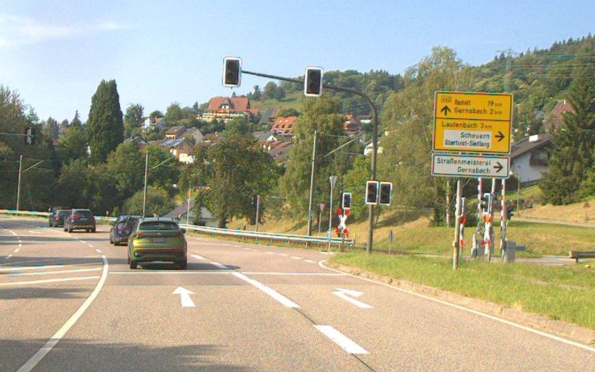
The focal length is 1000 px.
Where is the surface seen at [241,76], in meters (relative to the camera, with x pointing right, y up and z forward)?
(-2.00, 3.68, 35.33)

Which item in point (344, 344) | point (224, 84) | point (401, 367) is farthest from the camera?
point (224, 84)

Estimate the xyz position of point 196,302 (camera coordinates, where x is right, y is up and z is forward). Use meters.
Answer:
(-1.79, -1.98, 17.76)

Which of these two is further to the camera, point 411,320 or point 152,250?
point 152,250

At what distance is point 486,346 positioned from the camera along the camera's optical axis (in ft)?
40.9

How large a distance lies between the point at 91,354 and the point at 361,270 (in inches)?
718

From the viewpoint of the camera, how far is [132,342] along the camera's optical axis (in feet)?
40.0

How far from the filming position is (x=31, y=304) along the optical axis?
1704 cm

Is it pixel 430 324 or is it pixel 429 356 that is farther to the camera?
pixel 430 324

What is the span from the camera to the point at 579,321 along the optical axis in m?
14.5

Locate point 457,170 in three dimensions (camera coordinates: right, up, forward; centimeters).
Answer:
(419, 38, 2660)

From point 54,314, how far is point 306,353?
5608 millimetres

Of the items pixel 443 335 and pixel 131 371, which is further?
pixel 443 335

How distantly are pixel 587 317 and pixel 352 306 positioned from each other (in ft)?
15.0

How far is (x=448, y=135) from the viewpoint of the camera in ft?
87.4

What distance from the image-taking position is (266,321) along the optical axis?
14.8m

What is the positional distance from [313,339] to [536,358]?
2.79 metres

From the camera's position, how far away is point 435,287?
21351mm

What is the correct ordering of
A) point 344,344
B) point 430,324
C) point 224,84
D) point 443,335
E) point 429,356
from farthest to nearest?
1. point 224,84
2. point 430,324
3. point 443,335
4. point 344,344
5. point 429,356

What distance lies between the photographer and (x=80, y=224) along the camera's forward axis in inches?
2756

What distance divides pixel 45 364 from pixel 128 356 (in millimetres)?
1008

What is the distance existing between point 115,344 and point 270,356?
2.07 m

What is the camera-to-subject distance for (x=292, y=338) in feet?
41.7
